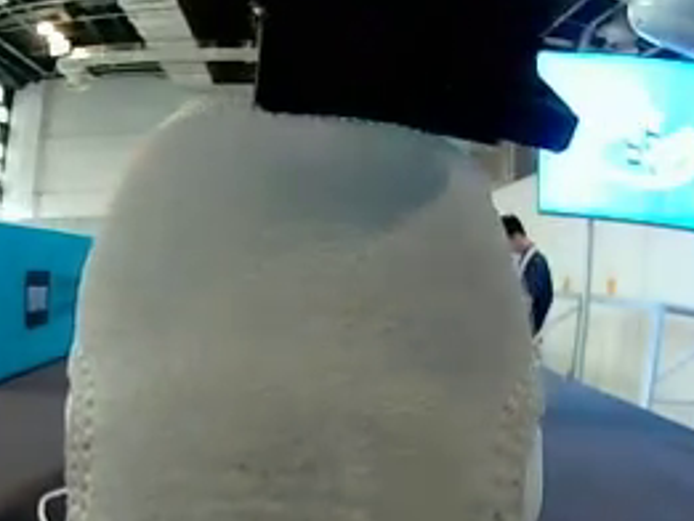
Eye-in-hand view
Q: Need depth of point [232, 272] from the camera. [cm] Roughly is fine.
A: 7
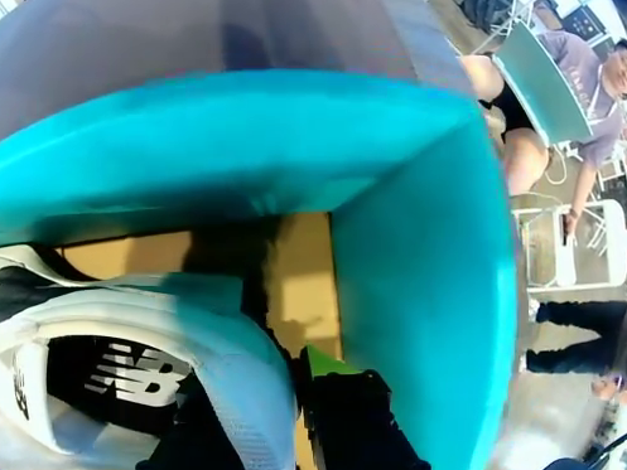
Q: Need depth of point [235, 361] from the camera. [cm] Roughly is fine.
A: 6
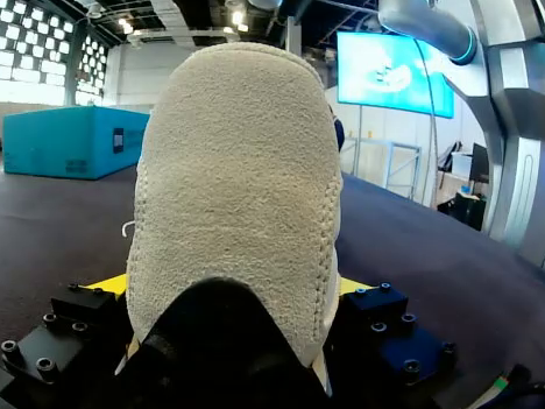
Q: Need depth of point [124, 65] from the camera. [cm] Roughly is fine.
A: 576
